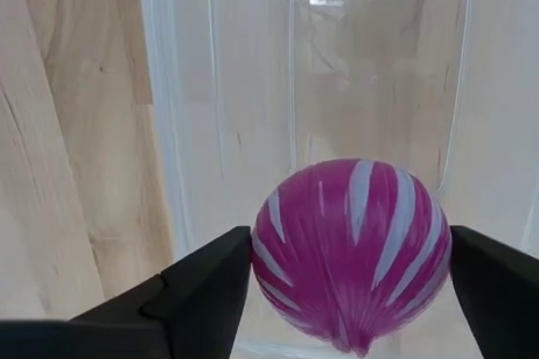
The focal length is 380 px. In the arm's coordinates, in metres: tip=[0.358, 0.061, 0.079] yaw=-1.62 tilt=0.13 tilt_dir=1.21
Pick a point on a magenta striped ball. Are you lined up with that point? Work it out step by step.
Magenta striped ball: pixel (351, 257)
Spot straight below the gripper: (358, 241)
Gap right in the image: about 0.000 m
Gap up in the image: about 0.008 m (measured in the arm's xy plane; from this camera angle, the point appears below the landing spot)
Image right, in the arm's axes = (cos(yaw), sin(yaw)) = (cos(-1.62), sin(-1.62)) = (-0.049, -0.999)
Image up, in the arm's axes = (-sin(yaw), cos(yaw)) = (0.999, -0.049)
Move = gap right * image right + gap up * image up = 0.000 * (-0.049, -0.999) + 0.008 * (0.999, -0.049) = (0.008, 0.000) m
Goal = tip + move = (0.358, 0.061) + (0.008, 0.000) = (0.366, 0.061) m
Distance to move = sqrt(0.008^2 + 0.000^2) = 0.008 m
Lined up (within 0.02 m)? 0.008 < 0.02, so yes
